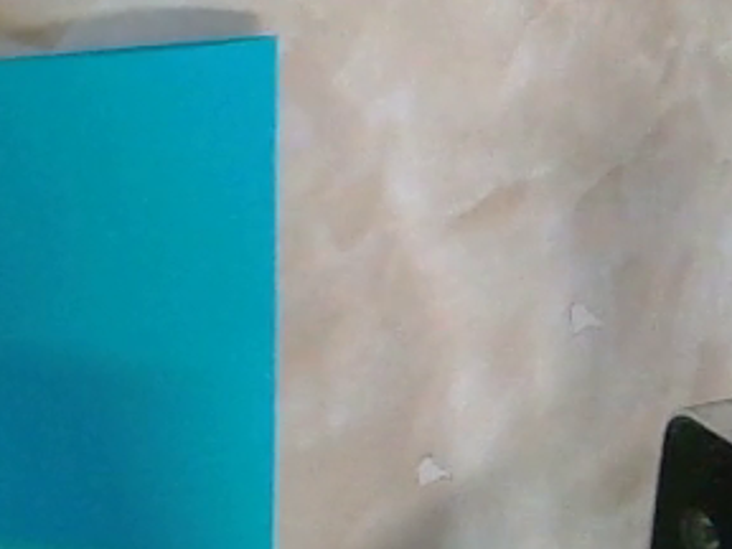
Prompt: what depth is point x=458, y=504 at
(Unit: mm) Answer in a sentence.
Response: The distance from the camera to point x=458, y=504 is 186 millimetres.

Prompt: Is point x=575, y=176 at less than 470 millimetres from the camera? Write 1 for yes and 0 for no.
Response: 1

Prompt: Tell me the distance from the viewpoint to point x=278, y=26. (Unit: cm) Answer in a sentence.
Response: Point x=278, y=26 sits 12.2 centimetres from the camera.

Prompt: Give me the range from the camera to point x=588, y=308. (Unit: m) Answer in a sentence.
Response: The distance from the camera to point x=588, y=308 is 0.209 metres.

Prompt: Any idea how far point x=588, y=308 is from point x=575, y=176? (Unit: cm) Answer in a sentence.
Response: distance from point x=588, y=308 to point x=575, y=176 is roughly 3.2 centimetres

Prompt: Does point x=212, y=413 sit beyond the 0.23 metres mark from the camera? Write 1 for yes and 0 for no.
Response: 0

